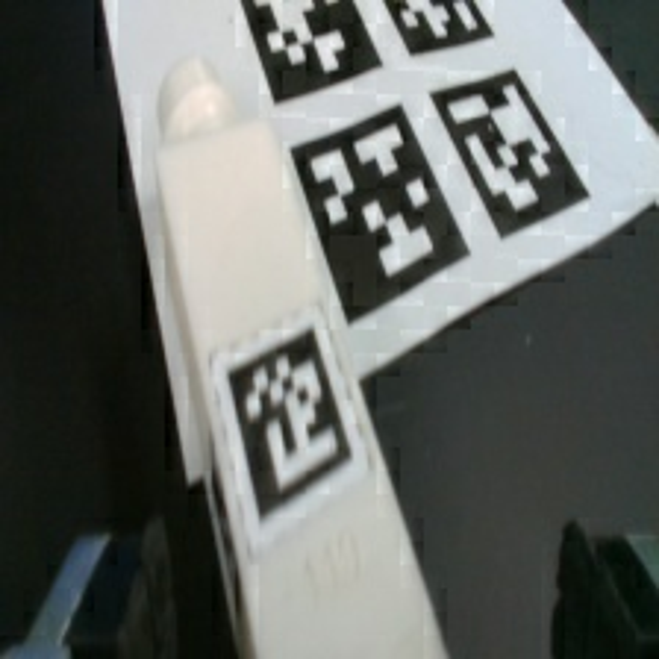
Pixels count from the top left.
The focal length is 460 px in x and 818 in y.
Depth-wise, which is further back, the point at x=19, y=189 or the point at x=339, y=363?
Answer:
The point at x=19, y=189.
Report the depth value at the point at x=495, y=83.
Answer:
20.2 cm.
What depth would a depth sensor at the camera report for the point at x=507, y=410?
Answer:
14.0 cm.
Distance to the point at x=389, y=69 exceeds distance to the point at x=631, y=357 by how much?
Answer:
3.8 cm.
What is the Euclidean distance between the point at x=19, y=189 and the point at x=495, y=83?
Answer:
18.0 cm.
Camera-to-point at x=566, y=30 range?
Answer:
22.7 cm.
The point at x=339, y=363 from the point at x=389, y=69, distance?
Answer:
11.6 cm.
